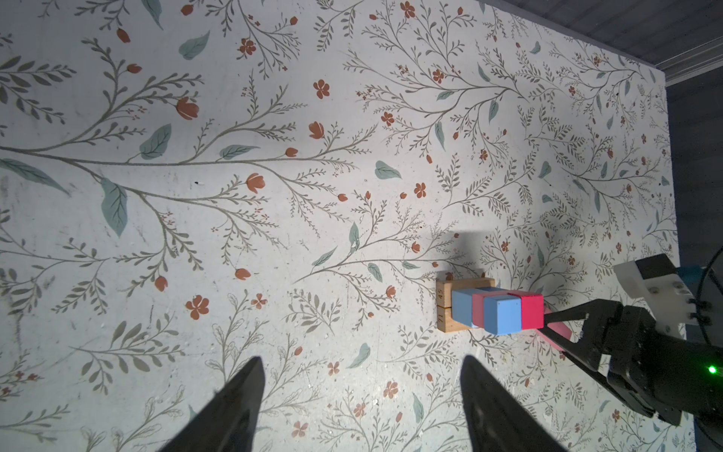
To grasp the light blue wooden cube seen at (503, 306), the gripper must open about 3 cm.
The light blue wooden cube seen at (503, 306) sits 22 cm from the camera.
